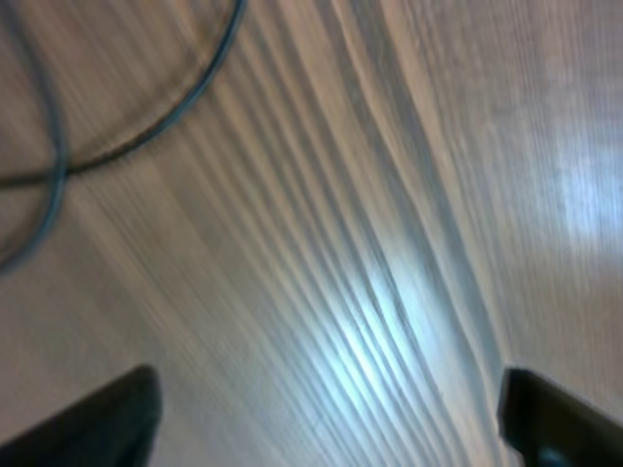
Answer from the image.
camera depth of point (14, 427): 249mm
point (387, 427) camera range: 242mm
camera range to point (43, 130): 170mm
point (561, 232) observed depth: 182mm
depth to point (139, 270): 198mm
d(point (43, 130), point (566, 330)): 254mm
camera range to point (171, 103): 163mm
